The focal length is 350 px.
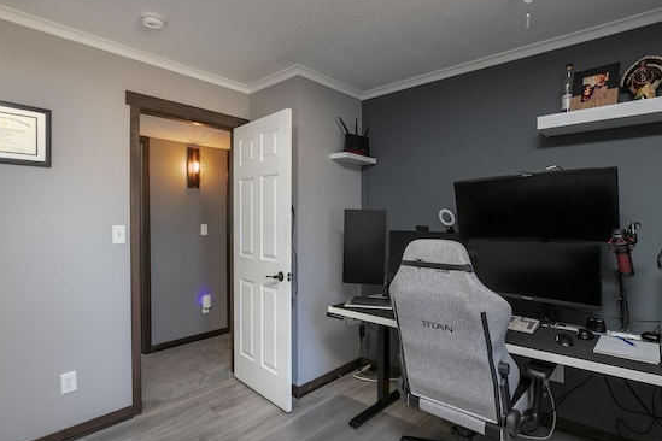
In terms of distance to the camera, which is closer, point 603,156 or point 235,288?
point 603,156

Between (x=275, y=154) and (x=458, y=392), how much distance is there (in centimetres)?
187

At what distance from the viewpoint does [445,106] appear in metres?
2.83

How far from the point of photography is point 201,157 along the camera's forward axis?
4131 millimetres

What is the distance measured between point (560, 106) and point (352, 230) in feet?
5.32

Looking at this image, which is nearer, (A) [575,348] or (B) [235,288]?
(A) [575,348]

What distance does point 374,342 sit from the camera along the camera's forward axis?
3.27 metres

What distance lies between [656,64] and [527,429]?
2054 millimetres

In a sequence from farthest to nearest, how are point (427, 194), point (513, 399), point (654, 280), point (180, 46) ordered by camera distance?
point (427, 194) → point (180, 46) → point (654, 280) → point (513, 399)

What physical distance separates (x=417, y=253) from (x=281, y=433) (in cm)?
155

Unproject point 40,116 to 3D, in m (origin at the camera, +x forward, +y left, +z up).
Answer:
(2.09, 1.70, 0.61)

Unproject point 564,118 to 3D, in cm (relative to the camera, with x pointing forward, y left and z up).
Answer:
(208, -138, 60)

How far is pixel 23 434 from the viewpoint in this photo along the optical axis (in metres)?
2.00

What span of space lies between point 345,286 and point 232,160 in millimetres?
1496

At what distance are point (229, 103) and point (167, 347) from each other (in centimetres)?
264

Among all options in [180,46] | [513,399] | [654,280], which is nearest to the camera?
[513,399]

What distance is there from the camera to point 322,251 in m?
2.95

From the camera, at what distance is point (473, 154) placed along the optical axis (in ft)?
8.82

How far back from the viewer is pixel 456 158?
2.77 meters

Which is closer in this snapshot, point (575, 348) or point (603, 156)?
point (575, 348)

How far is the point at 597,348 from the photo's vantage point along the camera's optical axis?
5.53 ft

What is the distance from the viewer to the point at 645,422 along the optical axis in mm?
1965

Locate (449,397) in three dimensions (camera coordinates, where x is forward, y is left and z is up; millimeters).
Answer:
(1637, -561, -839)
